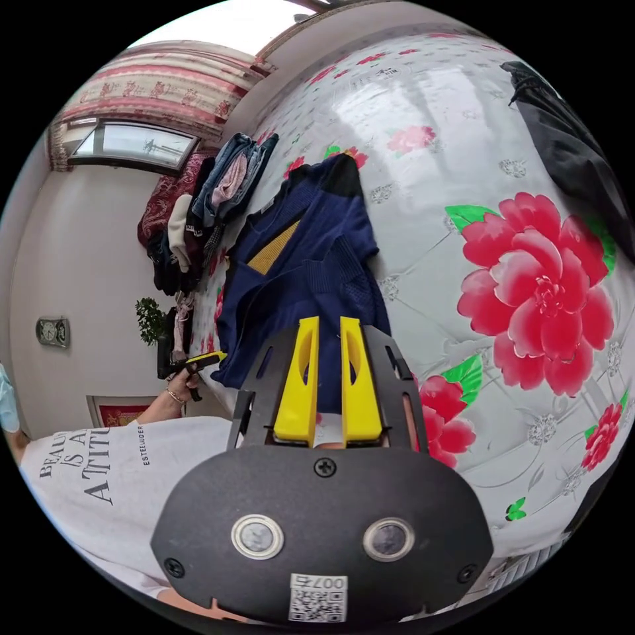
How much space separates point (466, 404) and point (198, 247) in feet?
3.407

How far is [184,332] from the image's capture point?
40.28 inches

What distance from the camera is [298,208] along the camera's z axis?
1.106 feet

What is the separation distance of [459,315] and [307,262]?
8.42 inches

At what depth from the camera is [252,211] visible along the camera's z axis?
0.525 metres

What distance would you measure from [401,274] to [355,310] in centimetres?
6.8

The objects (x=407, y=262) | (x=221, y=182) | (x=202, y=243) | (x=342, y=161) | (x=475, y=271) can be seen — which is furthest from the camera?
(x=202, y=243)

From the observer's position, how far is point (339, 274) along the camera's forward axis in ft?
0.760

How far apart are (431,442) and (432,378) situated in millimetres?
71

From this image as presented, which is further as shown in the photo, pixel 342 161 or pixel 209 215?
pixel 209 215

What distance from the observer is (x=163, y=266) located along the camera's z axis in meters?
0.790

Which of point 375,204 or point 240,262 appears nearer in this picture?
point 375,204

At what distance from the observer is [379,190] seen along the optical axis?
0.215m

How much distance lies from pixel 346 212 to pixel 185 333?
1.221 meters

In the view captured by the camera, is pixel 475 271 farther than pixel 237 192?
No

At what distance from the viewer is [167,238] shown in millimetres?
760

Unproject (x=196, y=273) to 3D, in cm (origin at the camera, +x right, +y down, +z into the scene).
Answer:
(-71.5, -30.1, 93.0)

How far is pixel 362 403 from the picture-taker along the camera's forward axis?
0.068 meters

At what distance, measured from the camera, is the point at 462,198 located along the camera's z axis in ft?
0.461

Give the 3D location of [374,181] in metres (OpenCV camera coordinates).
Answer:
(0.085, -0.214, 0.221)

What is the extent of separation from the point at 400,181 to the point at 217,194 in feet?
1.781

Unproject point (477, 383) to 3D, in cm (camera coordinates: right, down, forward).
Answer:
(14.9, 5.5, 12.9)

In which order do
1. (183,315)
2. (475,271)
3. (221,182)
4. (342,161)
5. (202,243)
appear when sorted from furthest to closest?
1. (183,315)
2. (202,243)
3. (221,182)
4. (342,161)
5. (475,271)
